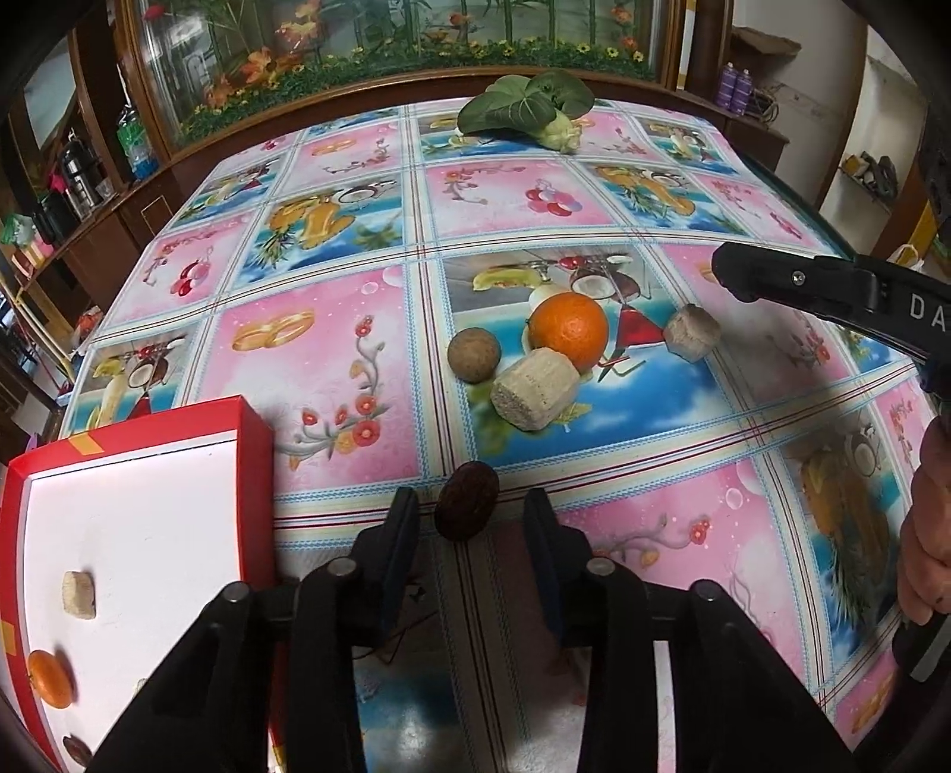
Not the length, the width: how wide is the beige chunk located at <533, 390>?
about 1.3 inches

